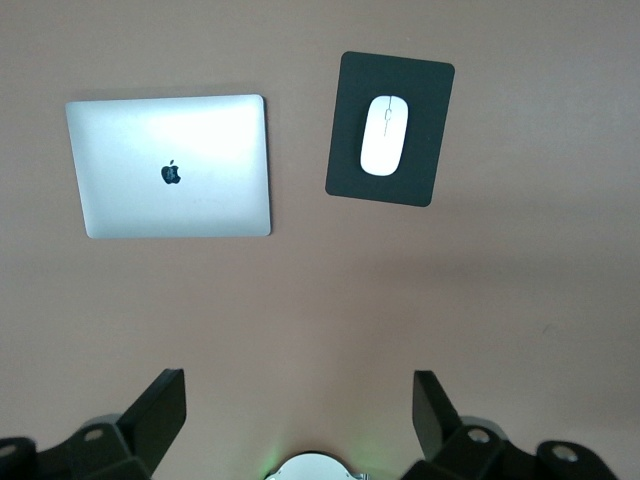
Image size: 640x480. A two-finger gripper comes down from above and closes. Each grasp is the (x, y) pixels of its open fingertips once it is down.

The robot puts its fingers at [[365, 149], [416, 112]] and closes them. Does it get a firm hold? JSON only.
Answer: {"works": false, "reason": "finger_hits_object"}

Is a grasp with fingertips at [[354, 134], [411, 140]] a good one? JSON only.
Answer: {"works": true}

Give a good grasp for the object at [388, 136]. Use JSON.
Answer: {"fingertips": [[356, 133], [408, 140]]}

